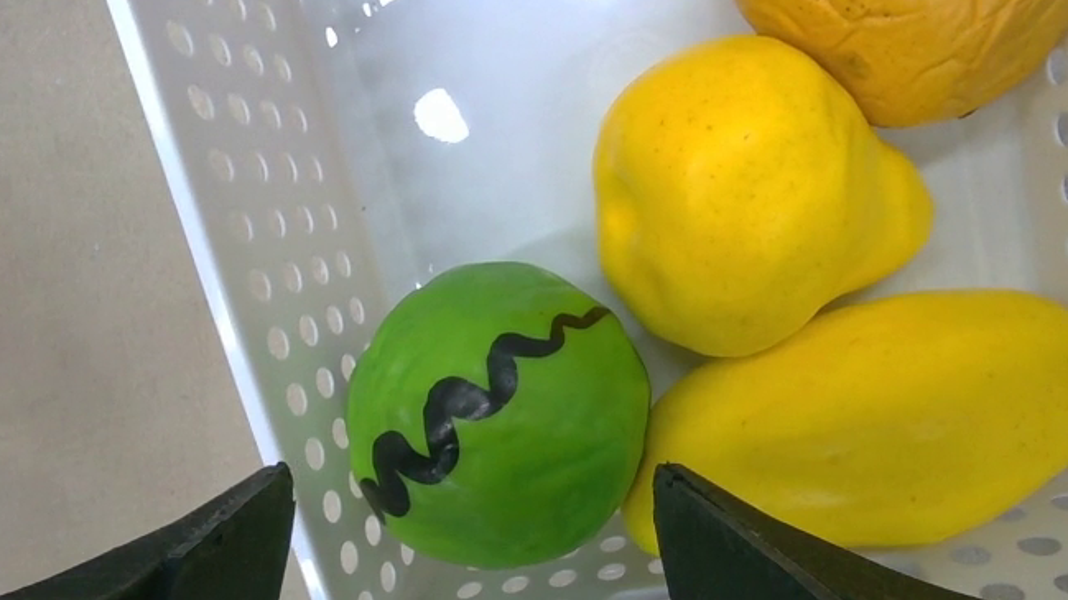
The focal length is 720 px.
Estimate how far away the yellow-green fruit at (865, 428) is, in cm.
17.4
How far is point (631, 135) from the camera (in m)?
0.162
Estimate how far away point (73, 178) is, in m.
0.256
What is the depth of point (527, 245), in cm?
22.7
